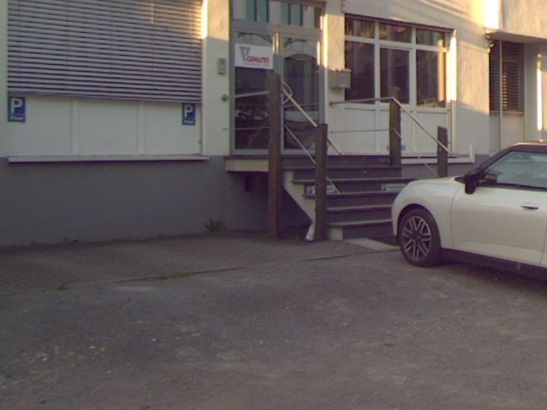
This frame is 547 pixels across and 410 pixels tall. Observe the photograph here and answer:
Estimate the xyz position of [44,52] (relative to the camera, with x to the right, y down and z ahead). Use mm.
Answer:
(-3100, -2031, 11568)

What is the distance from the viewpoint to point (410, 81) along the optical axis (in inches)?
620

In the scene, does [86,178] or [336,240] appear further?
[86,178]

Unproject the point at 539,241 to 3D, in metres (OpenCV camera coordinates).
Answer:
(2.54, 0.35, 7.60)

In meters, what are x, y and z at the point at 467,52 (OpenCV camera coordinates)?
(4.01, -3.02, 16.39)

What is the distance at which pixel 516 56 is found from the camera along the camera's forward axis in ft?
59.5

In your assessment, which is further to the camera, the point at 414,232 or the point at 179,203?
the point at 179,203

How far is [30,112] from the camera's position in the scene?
38.3ft

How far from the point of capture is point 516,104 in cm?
1819

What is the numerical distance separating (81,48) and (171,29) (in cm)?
143

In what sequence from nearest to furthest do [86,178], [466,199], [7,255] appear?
1. [466,199]
2. [7,255]
3. [86,178]

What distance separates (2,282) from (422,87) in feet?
34.8

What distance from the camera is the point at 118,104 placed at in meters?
12.4

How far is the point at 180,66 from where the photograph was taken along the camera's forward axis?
12767 mm

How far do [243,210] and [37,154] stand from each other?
334 cm

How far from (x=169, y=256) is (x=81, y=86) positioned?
11.4 ft

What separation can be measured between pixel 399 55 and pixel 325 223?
890cm

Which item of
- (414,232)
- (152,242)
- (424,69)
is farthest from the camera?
(424,69)

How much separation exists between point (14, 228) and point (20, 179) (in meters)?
0.62

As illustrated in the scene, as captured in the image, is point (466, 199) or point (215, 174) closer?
point (466, 199)

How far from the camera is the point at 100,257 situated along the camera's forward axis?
968cm

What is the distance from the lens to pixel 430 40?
58.3 ft

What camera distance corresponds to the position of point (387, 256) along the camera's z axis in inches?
376
